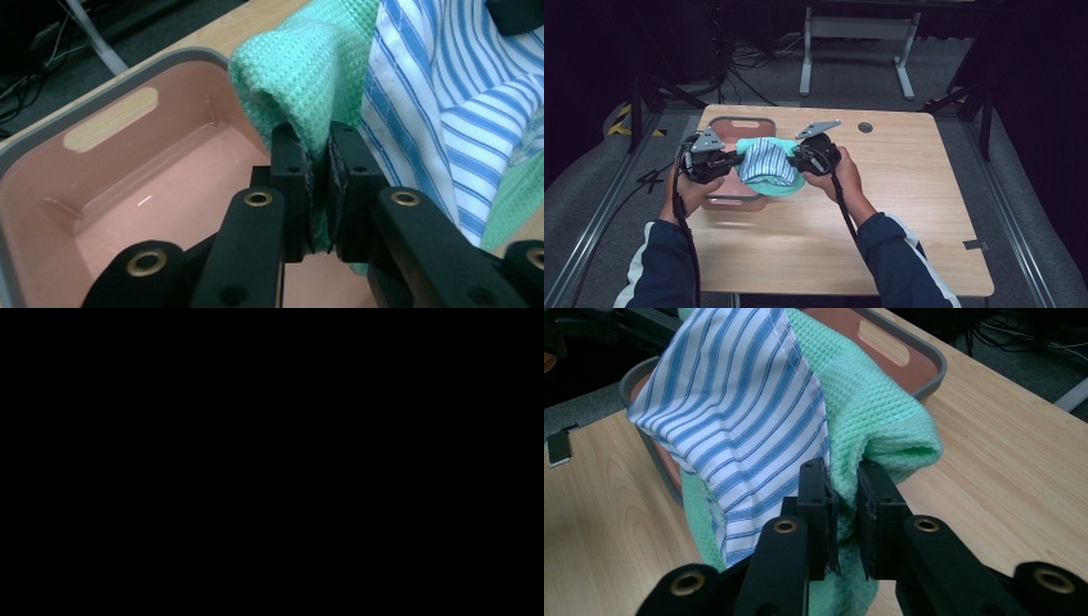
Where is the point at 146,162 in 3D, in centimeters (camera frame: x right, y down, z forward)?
(-12.0, 0.8, 32.0)

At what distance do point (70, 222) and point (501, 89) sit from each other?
32.6cm

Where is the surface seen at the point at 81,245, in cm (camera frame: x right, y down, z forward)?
(-16.1, 7.8, 28.1)

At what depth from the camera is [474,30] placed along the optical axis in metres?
0.124

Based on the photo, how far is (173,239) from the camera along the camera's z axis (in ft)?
0.895

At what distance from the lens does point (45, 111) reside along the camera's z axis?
141.0cm

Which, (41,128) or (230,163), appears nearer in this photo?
(41,128)

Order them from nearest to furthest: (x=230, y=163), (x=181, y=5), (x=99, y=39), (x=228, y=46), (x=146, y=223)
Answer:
(x=146, y=223)
(x=230, y=163)
(x=228, y=46)
(x=99, y=39)
(x=181, y=5)

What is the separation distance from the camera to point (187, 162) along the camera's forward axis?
0.317 m

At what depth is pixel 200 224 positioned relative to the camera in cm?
27.7

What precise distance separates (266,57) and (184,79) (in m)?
0.219

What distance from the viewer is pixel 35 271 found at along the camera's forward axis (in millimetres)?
209

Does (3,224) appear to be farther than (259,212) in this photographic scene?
Yes

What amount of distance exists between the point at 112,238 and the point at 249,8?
360mm

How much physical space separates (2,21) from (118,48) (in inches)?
18.70

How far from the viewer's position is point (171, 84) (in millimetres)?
293

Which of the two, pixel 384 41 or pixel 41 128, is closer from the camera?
pixel 384 41

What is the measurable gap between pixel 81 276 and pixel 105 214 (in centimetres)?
5.7

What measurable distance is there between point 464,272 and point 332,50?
0.074 meters

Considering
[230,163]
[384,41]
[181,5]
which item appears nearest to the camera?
[384,41]

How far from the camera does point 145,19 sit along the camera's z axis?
5.674 feet

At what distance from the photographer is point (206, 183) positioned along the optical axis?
30.1 cm

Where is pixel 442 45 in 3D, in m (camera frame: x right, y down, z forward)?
(0.067, -0.042, 0.123)
